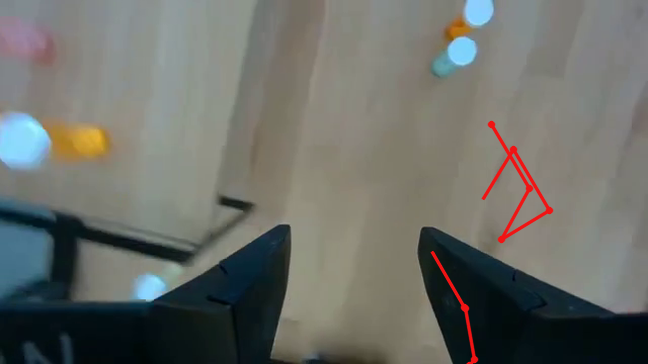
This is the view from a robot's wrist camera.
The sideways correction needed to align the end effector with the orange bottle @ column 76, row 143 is 173 mm left.
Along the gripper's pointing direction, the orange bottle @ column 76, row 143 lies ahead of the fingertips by 111 mm.
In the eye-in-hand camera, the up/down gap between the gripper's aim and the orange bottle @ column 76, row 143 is 9 mm up.
